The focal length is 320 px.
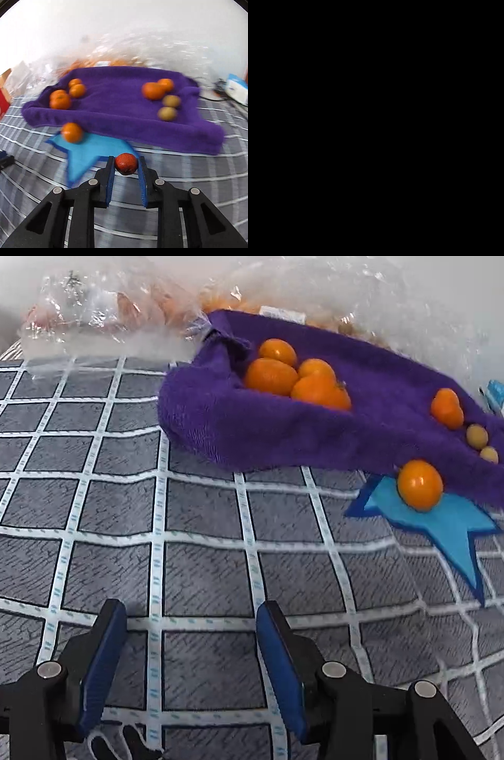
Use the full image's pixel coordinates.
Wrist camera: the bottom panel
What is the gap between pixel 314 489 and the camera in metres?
0.184

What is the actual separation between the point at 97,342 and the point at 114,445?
0.451 feet

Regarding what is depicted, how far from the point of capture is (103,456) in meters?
0.165

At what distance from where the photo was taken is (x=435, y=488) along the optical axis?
185 millimetres

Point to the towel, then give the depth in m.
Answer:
(302,424), 0.175 m

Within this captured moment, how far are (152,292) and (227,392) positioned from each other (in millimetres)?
216

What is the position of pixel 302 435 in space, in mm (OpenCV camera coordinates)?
(29, -41, 179)

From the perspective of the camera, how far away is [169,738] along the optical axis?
0.082 metres

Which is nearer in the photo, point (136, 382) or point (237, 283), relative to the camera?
point (136, 382)

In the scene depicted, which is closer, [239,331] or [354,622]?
[354,622]

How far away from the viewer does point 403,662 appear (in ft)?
0.399

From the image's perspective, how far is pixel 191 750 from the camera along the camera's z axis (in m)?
0.081

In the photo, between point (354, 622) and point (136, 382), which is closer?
point (354, 622)

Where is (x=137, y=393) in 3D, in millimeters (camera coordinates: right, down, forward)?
(-79, -83, 211)

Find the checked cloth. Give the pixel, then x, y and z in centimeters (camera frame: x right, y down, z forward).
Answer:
(39, 502), at (-10.3, -0.3, 13.3)

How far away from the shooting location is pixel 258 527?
0.510ft

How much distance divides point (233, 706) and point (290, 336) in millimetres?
338

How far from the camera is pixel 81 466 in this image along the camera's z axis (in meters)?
0.156

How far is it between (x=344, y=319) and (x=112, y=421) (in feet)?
1.224
